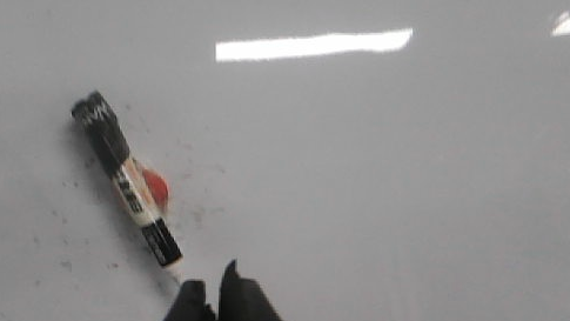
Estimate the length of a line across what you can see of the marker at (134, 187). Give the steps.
Actual size ≈ 1.6 cm
Edge pixels: (119, 196), (145, 182)
Apparent size = √((145 − 119)² + (196 − 182)²) = 30 px
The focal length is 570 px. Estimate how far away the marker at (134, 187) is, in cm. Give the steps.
Depth = focal length × actual size ÷ apparent size = 570 × 1.6 ÷ 30 = 30.4 cm
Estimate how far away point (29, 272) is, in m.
0.355
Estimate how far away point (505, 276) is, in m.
0.380
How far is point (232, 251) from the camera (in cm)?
36.2
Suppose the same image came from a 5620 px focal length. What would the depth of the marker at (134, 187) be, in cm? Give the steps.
Depth = focal length × actual size ÷ apparent size = 5620 × 1.6 ÷ 30 = 299.7 cm
